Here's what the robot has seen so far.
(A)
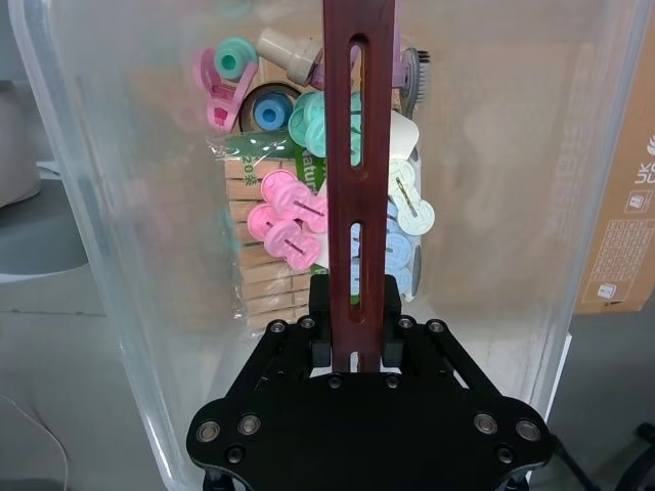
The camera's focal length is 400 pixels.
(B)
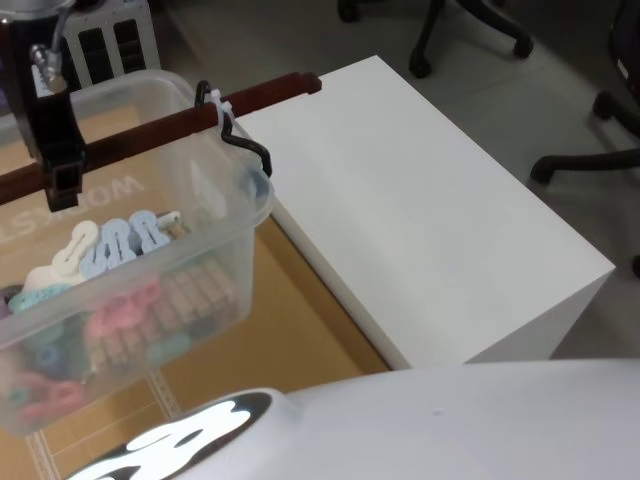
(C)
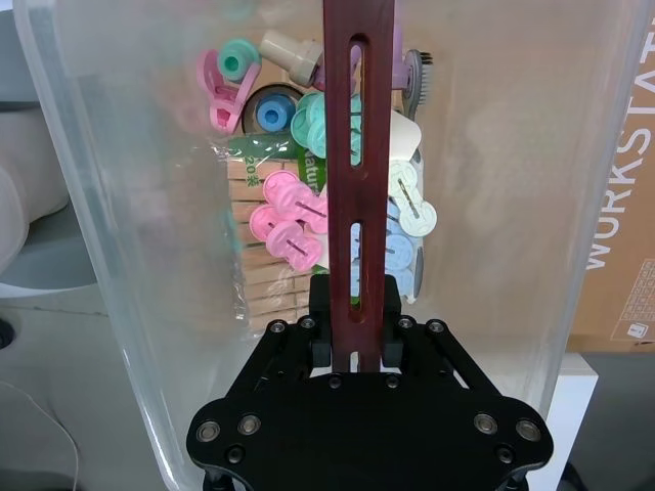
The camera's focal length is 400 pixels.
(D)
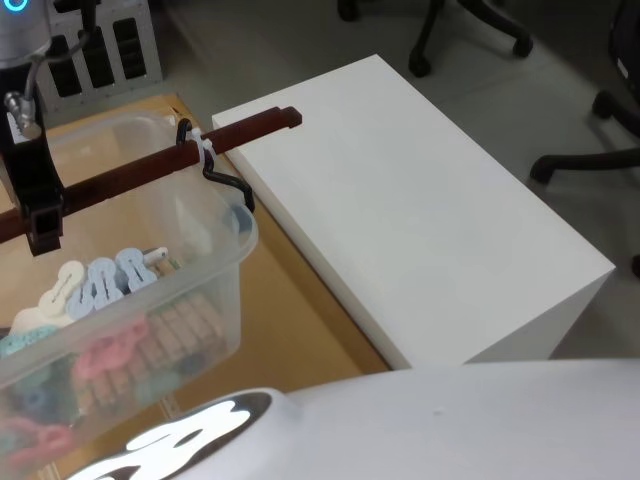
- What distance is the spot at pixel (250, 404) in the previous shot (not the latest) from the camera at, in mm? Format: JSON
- {"estimate_mm": 118}
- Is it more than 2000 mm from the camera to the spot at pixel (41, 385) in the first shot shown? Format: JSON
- {"estimate": false}
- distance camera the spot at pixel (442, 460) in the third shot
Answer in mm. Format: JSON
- {"estimate_mm": 101}
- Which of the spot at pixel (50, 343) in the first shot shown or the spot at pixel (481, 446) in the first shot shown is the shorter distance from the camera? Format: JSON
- {"estimate": "spot at pixel (481, 446) in the first shot shown"}
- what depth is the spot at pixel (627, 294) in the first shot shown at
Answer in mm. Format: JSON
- {"estimate_mm": 548}
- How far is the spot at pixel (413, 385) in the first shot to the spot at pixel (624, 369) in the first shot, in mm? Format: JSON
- {"estimate_mm": 1551}
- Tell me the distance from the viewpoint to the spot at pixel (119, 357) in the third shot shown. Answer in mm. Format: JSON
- {"estimate_mm": 1183}
